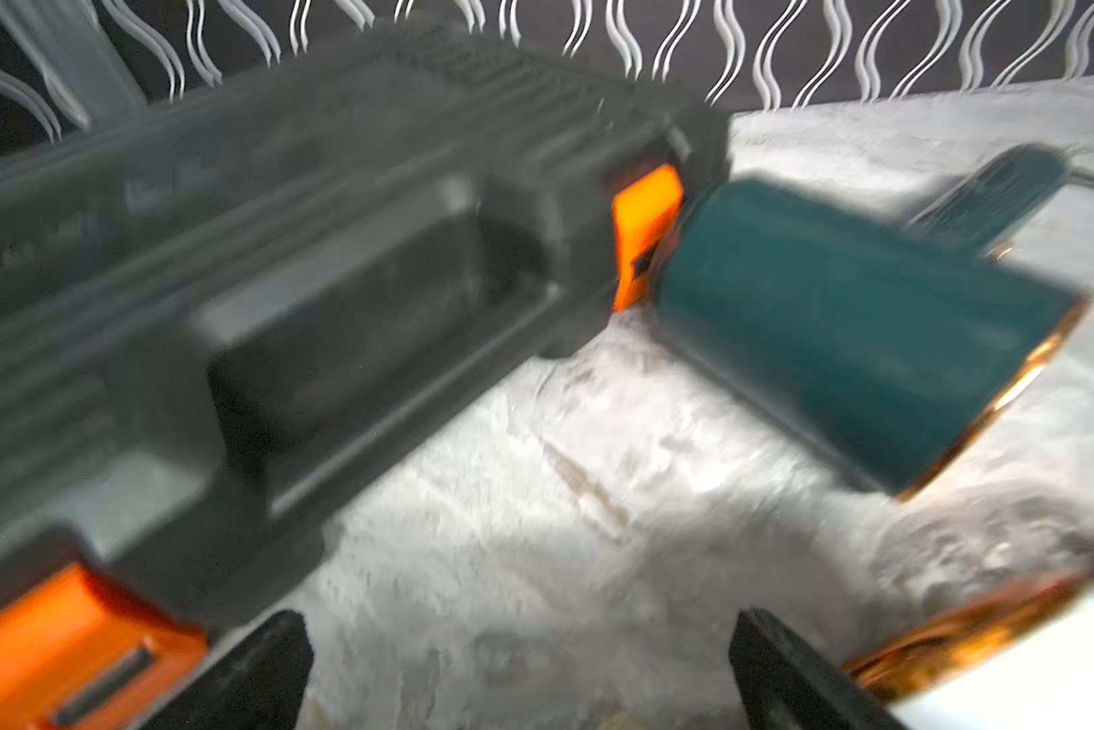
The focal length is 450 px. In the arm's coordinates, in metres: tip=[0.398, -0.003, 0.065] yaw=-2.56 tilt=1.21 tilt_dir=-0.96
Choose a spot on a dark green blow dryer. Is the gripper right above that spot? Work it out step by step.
Dark green blow dryer: at (852, 328)
Where the gripper would land: (537, 693)
Offset right in the picture: about 0.098 m
Offset up in the picture: about 0.074 m
Picture right, in the arm's axes = (cos(yaw), sin(yaw)) = (cos(-2.56), sin(-2.56)) = (-0.836, -0.549)
Picture up, in the arm's axes = (-sin(yaw), cos(yaw)) = (0.549, -0.836)
Move = offset right * picture right + offset up * picture up = 0.098 * (-0.836, -0.549) + 0.074 * (0.549, -0.836) = (-0.041, -0.116) m
Goal = tip + move = (0.398, -0.003) + (-0.041, -0.116) = (0.357, -0.119) m
Distance to move = sqrt((-0.041)^2 + (-0.116)^2) = 0.123 m
Lined up (within 0.02 m)? 0.123 >= 0.02, so no
